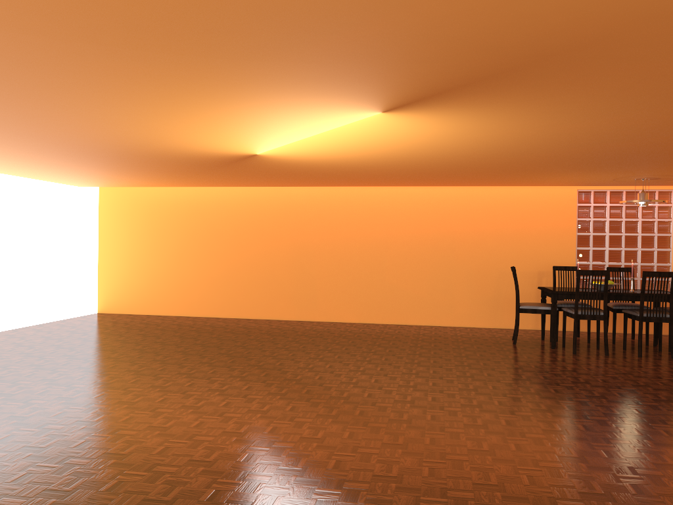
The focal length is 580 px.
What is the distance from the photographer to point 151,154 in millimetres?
4764

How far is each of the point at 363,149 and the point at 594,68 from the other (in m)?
2.20

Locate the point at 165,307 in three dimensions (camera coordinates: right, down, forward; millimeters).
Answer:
(-2332, 750, 7968)

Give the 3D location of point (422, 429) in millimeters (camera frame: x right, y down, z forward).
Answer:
(470, 959, 3169)

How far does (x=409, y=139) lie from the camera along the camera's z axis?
3944 mm

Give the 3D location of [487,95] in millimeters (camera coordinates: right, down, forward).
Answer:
(718, -747, 2776)

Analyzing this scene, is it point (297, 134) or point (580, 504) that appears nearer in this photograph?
point (580, 504)

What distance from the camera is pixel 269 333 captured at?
6493mm

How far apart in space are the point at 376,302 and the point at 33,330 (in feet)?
13.2

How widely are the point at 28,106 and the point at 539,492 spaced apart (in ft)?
10.3

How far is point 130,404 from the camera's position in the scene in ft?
11.7

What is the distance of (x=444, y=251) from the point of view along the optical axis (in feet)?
24.0

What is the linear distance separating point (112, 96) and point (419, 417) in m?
2.40

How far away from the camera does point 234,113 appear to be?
3235 millimetres

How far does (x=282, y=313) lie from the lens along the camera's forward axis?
7.69 metres

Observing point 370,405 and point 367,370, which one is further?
point 367,370

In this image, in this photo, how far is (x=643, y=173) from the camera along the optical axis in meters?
5.46

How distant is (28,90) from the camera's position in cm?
281

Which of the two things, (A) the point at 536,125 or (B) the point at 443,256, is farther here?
(B) the point at 443,256

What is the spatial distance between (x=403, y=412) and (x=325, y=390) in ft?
2.29

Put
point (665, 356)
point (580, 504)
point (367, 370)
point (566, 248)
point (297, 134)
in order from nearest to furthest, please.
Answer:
point (580, 504), point (297, 134), point (367, 370), point (665, 356), point (566, 248)

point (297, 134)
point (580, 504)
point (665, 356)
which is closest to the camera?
point (580, 504)

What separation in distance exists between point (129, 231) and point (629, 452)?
686 cm
